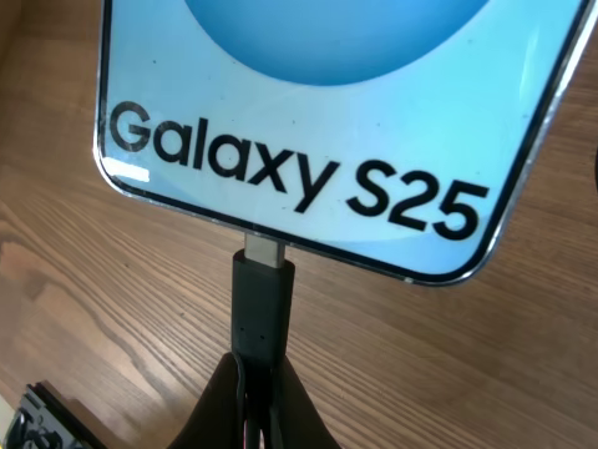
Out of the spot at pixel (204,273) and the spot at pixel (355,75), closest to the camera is the spot at pixel (355,75).
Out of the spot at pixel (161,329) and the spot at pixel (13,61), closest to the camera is the spot at pixel (161,329).
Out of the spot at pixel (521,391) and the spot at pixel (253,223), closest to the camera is the spot at pixel (253,223).
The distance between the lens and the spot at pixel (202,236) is 45 cm.
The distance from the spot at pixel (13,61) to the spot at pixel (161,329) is 58 cm.
